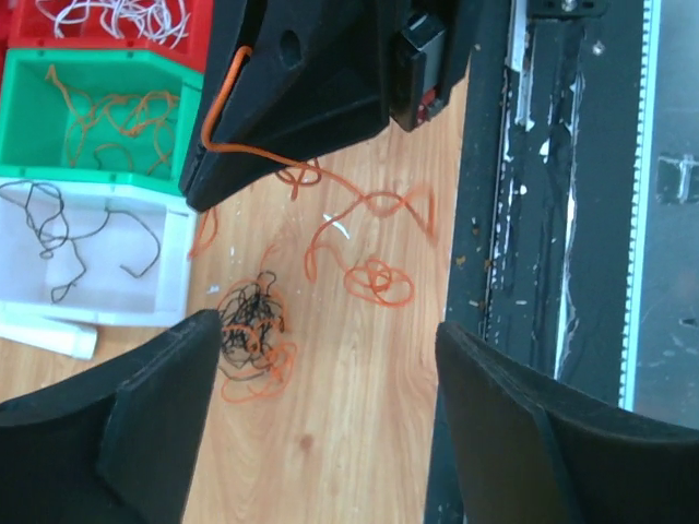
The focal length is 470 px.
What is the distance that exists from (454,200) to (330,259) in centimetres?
13.1

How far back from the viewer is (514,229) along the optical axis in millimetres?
446

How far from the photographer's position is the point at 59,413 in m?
0.067

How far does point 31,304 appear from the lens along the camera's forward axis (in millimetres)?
396

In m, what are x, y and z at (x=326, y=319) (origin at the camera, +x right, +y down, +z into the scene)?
(-0.023, 0.055, 0.452)

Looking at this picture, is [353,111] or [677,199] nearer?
[353,111]

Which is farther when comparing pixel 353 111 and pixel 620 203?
pixel 620 203

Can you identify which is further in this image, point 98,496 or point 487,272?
point 487,272

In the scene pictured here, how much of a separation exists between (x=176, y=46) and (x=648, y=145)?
0.453m

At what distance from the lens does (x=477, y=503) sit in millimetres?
106

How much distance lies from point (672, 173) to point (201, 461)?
1.684 feet

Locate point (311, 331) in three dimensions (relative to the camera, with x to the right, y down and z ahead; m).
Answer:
(-0.037, 0.067, 0.451)

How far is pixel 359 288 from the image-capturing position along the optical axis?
0.452 m

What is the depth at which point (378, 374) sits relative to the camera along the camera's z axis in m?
0.442

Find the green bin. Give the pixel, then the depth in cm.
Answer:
[93, 66], 42.1 cm

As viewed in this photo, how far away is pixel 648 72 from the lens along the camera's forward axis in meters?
0.445

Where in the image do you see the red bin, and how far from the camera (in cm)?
(75, 42), 41.5 cm

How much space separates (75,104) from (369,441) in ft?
1.512

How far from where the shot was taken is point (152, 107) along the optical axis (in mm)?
477

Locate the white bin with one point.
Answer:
(75, 296)
